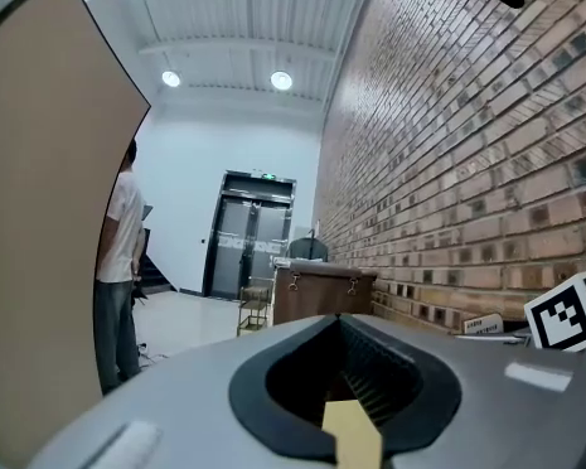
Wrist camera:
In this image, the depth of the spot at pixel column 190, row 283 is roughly 4.3 m.
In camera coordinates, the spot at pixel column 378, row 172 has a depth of 1.0 m.
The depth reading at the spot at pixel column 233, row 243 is 4.5 m.
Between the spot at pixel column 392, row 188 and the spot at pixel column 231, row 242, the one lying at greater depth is the spot at pixel column 231, row 242.
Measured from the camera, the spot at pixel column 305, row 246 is 2.2 m away.
